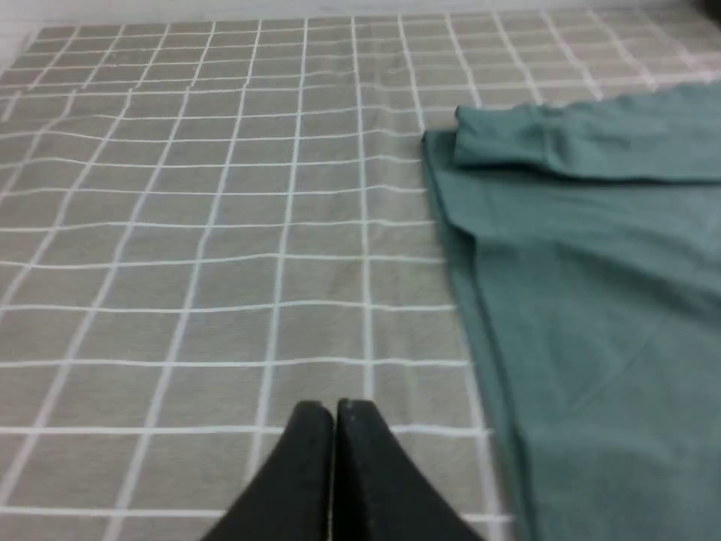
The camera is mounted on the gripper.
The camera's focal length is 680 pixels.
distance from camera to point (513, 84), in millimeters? 575 mm.
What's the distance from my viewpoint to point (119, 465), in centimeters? 27.0 cm.
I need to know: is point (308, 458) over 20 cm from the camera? No.
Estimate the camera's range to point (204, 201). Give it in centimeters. 43.5 cm.
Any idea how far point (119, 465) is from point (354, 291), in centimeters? 14.9 cm.
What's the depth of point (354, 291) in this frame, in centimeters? 36.3 cm.
